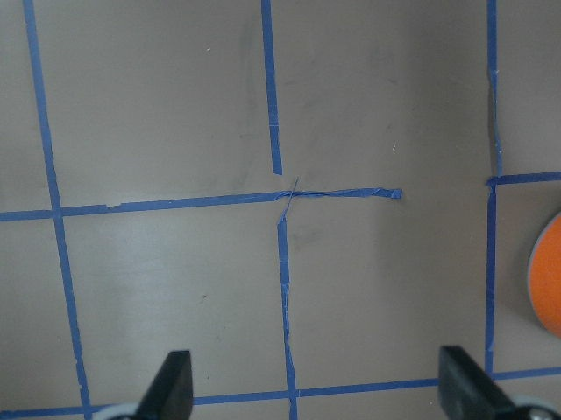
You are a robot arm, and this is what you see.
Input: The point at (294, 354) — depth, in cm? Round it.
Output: 47
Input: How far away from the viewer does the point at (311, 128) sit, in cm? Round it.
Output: 44
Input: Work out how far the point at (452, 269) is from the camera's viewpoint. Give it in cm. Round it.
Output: 47
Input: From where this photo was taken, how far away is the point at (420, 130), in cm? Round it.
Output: 44
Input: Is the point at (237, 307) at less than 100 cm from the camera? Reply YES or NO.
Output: YES.
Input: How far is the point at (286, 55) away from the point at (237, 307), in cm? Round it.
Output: 28
